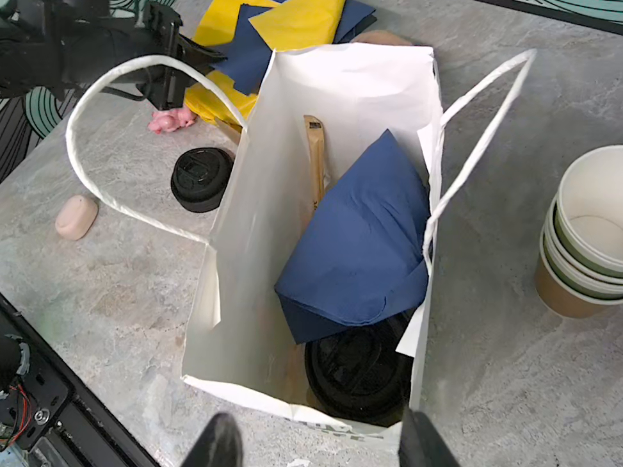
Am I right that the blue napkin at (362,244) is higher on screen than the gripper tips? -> yes
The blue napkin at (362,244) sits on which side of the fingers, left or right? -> right
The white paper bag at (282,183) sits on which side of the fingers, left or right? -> left
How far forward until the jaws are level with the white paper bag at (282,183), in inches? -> 9.4 in
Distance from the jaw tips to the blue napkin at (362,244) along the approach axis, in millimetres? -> 176 mm
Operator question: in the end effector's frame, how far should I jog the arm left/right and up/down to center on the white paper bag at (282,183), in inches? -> left: 0.8 in and down: 2.3 in
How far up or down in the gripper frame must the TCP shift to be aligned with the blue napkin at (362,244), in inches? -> down: 2.8 in
